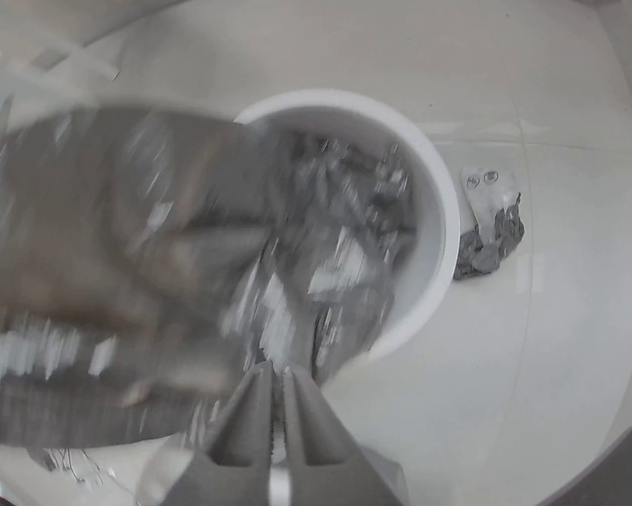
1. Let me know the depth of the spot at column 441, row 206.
7.4 in.
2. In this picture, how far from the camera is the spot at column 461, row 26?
15.0 in.
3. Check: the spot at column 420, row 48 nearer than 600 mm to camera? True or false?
True.
